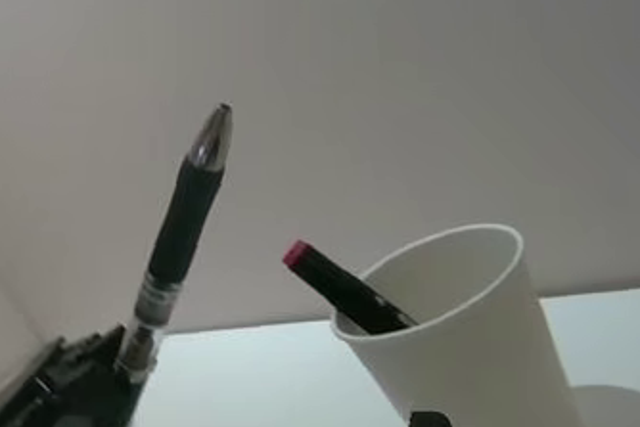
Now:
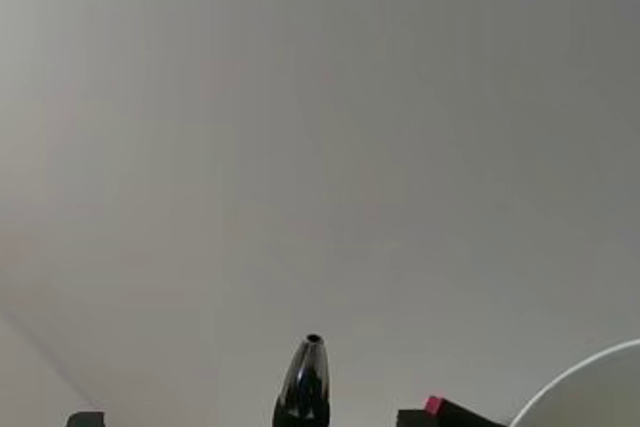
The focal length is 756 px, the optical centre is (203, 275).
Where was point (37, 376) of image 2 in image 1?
out of view
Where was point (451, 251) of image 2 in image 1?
[343, 143]
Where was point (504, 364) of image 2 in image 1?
[365, 255]
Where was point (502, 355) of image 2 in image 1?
[365, 246]
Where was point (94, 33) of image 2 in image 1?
out of view
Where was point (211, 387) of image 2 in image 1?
[98, 240]
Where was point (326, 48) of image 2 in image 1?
out of view
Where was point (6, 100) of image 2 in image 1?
out of view
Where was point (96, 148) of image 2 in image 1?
out of view
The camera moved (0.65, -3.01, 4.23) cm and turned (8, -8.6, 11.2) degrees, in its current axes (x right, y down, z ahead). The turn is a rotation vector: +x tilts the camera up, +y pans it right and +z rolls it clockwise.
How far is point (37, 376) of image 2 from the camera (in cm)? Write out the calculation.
In image 1: out of view, so can't triangulate
Depth ≈ 100.5 cm
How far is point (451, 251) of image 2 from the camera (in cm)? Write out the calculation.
In image 1: (343, 143)
Lens distortion: small
Without the rotation = (343, 143) rotated by (-8, 8.6, -11.2) degrees = (441, 210)
Parallax in y = 210 - 251 = -41 px
Pixels from centre = 210 - 275 = -65 px
Depth = (focal length · move down - pixels from centre · move ahead) / parallax = (756 · (-3.01) - (-65) · 4.23) / (-41) = (-2275.56 - (-274.95)) / (-41) = -2000.61 / (-41) = 48.8 cm
